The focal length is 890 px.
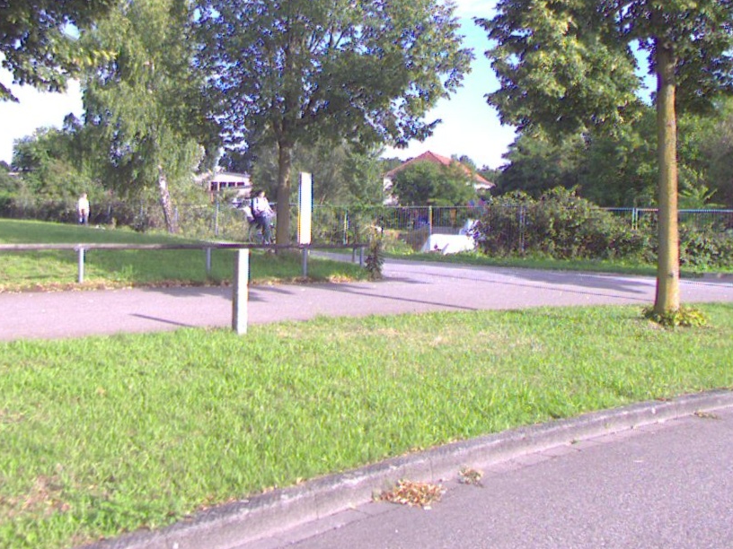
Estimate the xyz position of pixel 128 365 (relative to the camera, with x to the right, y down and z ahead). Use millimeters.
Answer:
(-2051, 762, 7527)

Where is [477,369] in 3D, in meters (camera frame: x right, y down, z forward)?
(0.98, 0.83, 8.51)

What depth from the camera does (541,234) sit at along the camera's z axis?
102 ft

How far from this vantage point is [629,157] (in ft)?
212

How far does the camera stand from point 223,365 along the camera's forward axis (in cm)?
799

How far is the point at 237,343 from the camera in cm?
895

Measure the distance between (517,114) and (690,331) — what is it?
3269 mm

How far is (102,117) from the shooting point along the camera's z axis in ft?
119

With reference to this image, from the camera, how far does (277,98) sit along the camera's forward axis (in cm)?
1931

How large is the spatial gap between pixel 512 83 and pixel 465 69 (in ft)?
24.7

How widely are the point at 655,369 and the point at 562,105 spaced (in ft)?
11.1

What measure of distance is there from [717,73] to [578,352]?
237 inches

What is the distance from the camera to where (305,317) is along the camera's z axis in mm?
11674

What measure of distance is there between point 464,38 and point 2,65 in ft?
40.5

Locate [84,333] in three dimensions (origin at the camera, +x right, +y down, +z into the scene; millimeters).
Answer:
(-3002, 617, 9226)

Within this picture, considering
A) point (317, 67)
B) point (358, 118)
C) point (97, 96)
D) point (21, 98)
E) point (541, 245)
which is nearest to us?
point (21, 98)

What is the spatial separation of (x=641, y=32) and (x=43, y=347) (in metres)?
9.73

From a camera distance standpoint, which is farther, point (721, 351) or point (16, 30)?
point (721, 351)

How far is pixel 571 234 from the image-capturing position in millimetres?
30324

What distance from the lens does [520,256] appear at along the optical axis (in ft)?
89.5

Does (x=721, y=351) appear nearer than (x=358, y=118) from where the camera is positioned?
Yes

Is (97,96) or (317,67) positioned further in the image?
(97,96)

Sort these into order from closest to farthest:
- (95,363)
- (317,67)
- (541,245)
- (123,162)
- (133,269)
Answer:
(95,363) → (133,269) → (317,67) → (541,245) → (123,162)
